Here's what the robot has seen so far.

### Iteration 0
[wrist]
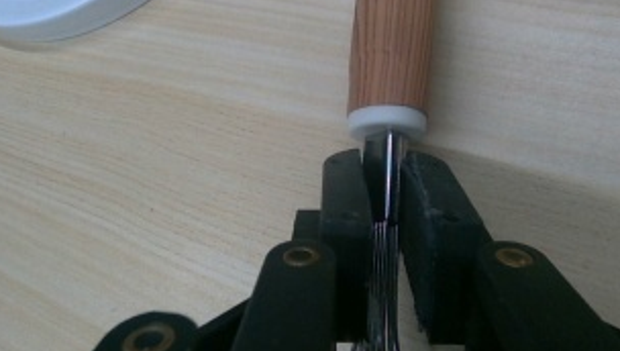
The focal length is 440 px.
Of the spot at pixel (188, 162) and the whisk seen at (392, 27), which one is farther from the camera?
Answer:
spot at pixel (188, 162)

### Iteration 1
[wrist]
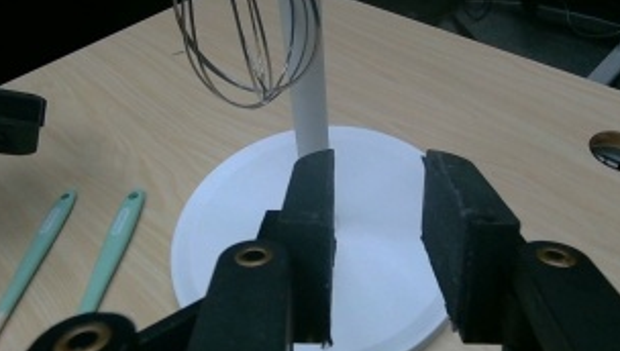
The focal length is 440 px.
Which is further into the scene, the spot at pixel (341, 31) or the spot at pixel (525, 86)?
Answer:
spot at pixel (341, 31)
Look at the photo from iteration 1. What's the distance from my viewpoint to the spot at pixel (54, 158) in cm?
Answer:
41.2
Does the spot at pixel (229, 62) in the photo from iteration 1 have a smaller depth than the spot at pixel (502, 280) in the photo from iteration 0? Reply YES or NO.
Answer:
NO

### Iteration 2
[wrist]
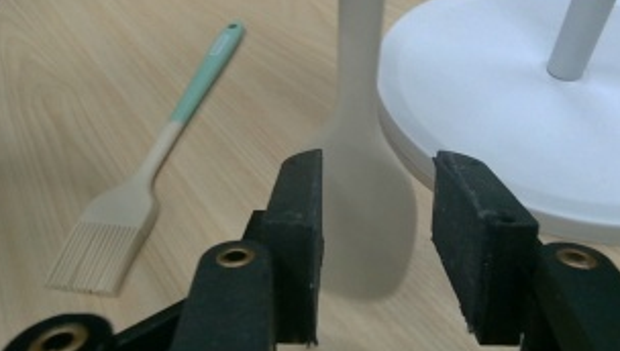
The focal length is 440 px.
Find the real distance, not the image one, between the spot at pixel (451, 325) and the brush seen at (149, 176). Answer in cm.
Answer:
15.3
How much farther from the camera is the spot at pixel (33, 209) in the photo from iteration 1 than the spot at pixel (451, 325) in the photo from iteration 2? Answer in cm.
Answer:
21.2
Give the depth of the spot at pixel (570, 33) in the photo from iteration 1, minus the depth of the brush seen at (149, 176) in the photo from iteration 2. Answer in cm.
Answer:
136.9
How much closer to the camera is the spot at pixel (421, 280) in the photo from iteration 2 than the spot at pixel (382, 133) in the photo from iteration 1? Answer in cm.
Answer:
19.9
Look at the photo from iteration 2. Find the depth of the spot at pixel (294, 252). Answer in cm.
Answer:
7.4
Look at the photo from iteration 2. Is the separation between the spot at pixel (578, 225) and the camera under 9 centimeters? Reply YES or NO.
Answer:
NO
